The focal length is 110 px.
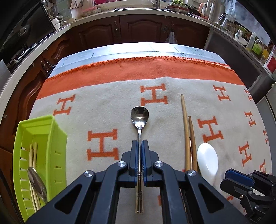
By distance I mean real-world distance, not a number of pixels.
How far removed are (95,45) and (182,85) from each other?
778mm

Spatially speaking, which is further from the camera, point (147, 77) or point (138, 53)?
point (138, 53)

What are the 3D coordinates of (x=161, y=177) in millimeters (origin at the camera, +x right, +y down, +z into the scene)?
(18, 45, 68)

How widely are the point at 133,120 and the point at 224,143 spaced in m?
0.163

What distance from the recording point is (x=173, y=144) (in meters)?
0.138

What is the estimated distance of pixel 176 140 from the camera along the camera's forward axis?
141 millimetres

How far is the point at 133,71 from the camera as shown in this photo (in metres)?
0.211

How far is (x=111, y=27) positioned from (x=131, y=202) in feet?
2.867

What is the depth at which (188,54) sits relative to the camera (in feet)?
0.883

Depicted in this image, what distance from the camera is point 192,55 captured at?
0.270 metres

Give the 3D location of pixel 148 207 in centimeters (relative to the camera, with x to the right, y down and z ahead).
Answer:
(1.4, 11.6, 9.7)

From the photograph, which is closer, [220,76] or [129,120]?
[129,120]

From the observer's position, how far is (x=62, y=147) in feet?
0.406

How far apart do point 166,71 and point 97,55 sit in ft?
0.680

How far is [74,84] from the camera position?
7.82 inches

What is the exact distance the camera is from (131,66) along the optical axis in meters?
0.219

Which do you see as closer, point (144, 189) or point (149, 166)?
point (149, 166)
